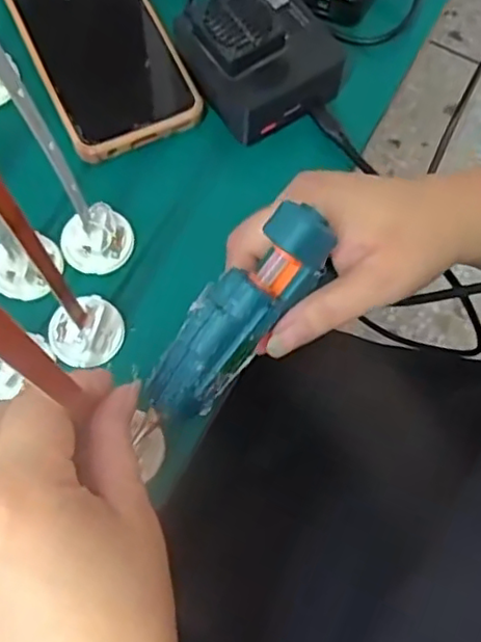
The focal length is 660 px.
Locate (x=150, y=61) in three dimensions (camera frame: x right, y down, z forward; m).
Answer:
(-0.053, -0.152, 0.406)

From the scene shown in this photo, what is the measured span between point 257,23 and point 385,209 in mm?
141

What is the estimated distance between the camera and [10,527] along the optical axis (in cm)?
19.1

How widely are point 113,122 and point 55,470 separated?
244 mm

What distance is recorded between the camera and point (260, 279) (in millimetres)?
292

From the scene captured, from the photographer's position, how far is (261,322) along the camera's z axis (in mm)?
288

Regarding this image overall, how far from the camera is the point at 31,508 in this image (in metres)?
0.194

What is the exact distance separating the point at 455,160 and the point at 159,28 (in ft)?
3.121

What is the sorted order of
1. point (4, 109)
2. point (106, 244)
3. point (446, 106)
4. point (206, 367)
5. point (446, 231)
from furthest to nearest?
point (446, 106), point (4, 109), point (106, 244), point (446, 231), point (206, 367)

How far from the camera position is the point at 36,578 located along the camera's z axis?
0.191 metres

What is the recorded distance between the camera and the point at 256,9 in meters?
0.380

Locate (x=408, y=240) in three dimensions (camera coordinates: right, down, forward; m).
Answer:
(0.078, -0.037, 0.308)

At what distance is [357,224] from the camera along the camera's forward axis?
0.306 m

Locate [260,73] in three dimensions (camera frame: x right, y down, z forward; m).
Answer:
(0.011, -0.136, 0.378)

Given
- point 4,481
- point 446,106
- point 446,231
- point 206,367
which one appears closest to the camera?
point 4,481

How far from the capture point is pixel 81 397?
0.253 metres

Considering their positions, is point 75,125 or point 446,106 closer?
point 75,125

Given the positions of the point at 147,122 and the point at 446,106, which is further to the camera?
the point at 446,106

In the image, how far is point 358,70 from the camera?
419 mm

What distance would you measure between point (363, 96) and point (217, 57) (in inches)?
3.83

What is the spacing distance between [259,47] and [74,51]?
11.0cm

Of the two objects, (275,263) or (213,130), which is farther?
(213,130)

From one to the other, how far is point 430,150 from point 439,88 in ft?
0.439
